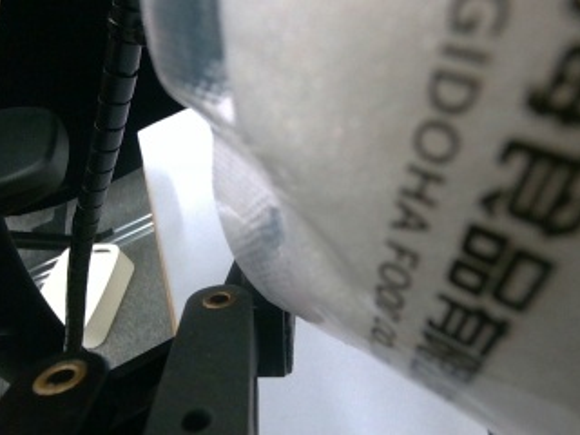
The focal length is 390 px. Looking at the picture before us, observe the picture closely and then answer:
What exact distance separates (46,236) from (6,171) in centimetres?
122.7

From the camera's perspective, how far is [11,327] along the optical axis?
0.313 metres

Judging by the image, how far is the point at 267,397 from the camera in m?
0.196

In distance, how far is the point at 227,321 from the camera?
7.8 centimetres

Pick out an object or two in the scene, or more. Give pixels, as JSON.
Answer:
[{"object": "printed bag", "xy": [441, 182]}]

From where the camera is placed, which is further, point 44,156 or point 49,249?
point 49,249

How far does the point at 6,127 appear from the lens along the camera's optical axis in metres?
0.244

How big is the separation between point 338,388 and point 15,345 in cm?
27.4

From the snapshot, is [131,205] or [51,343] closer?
[51,343]

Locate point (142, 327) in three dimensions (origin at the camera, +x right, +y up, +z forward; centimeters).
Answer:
(-39.8, -29.8, 109.4)

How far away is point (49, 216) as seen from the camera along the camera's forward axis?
4.741 ft

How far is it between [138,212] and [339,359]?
4.197 feet

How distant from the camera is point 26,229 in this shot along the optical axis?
1.394 meters

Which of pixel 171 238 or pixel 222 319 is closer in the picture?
pixel 222 319

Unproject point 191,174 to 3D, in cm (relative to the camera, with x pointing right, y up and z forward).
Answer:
(-7.7, 3.3, 31.4)

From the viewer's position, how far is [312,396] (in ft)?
0.622

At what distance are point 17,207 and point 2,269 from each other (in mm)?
94

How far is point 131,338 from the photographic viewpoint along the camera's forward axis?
42.70 inches
